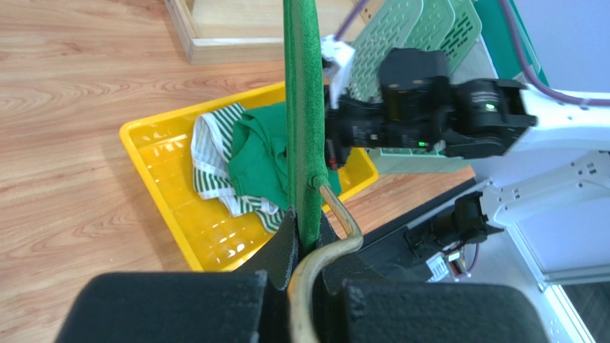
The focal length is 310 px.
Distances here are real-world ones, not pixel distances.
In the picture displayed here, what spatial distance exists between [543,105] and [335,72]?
8.77 inches

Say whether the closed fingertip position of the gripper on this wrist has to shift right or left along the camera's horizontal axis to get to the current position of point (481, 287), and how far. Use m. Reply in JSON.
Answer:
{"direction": "right", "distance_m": 0.019}

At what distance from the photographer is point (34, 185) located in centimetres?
39.6

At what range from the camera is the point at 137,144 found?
0.452 metres

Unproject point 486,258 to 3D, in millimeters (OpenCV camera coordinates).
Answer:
(426, 202, 737)

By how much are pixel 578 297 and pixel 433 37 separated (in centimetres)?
253.0

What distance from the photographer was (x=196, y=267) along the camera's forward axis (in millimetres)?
388

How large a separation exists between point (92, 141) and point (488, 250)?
0.849m

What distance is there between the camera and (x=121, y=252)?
16.19 inches

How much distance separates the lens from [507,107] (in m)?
0.321

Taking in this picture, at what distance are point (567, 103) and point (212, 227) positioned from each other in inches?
18.72

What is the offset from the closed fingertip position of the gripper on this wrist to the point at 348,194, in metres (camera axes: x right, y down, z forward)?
(0.068, 0.016, 0.391)

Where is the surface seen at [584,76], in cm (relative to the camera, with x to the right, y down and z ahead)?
(58.7, -20.8, 65.2)

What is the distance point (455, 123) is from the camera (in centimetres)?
33.4

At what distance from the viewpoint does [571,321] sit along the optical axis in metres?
0.783

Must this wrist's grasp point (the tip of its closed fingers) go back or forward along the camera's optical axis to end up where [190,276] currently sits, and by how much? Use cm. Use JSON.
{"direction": "back", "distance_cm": 11.5}

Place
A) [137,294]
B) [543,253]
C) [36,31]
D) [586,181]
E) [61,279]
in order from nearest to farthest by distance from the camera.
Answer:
[137,294], [61,279], [586,181], [36,31], [543,253]

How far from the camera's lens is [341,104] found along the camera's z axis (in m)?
0.391

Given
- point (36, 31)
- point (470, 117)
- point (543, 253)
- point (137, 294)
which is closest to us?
point (137, 294)

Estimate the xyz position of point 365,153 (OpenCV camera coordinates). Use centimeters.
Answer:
(10.8, -4.0, 59.9)

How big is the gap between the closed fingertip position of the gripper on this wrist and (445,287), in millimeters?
117

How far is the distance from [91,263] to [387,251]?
0.487 meters

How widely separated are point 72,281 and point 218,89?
1.236ft

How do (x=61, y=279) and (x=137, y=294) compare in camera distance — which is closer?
(x=137, y=294)

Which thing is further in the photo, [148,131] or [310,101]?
[148,131]

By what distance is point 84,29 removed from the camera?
507 millimetres
